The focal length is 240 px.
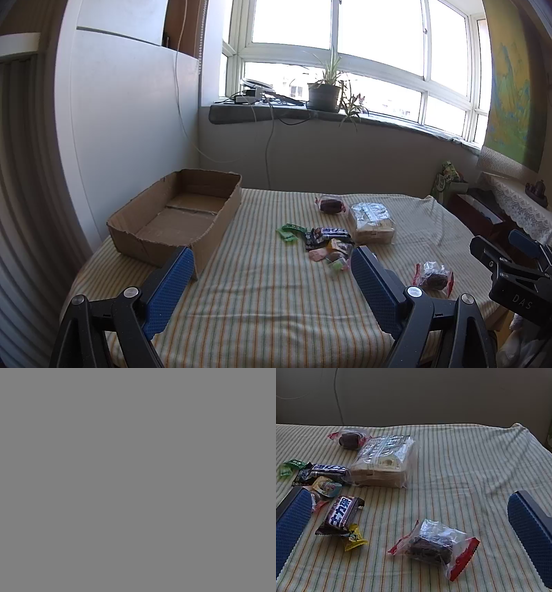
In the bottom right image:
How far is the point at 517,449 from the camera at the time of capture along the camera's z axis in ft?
1.401

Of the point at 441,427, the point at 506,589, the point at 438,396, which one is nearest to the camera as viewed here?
the point at 506,589

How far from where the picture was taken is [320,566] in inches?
9.19

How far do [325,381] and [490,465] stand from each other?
0.661 metres

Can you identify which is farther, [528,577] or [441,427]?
[441,427]

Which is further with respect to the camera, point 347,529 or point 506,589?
point 347,529

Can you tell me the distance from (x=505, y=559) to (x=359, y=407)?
731mm

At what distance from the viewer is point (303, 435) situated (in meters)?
0.463

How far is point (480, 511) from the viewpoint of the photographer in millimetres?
307

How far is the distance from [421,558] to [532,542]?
0.170 m

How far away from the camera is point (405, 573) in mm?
236

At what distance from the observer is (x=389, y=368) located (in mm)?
733

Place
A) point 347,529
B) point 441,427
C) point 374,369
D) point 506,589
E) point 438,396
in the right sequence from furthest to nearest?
point 438,396 > point 374,369 > point 441,427 > point 347,529 > point 506,589

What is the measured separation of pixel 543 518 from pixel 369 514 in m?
0.250

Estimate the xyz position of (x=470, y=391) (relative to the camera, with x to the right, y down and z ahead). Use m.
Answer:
(0.209, -0.312, 0.794)

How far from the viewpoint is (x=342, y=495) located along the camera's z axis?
336 mm

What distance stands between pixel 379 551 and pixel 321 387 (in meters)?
0.717

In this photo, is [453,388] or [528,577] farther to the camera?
[453,388]

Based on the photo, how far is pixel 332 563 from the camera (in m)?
0.238

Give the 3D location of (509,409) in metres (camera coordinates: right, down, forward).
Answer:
(0.376, -0.259, 0.844)

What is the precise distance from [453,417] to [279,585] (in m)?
0.788

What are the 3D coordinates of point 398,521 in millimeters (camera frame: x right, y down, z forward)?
(-19, 53, 295)

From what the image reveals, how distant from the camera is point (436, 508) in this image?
317 mm
